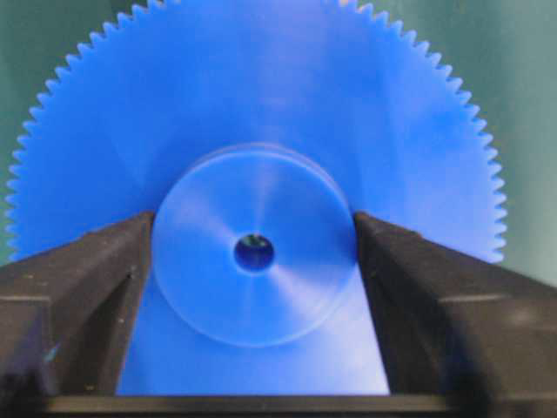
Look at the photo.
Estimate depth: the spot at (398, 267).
Somewhere near 4.8 inches.
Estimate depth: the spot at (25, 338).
Somewhere near 3.4 inches.
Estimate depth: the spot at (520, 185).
Somewhere near 9.2 inches.
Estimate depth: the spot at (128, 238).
Somewhere near 5.4 inches.
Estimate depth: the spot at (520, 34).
Somewhere near 8.5 inches.
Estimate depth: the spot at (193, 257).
Somewhere near 6.6 inches.
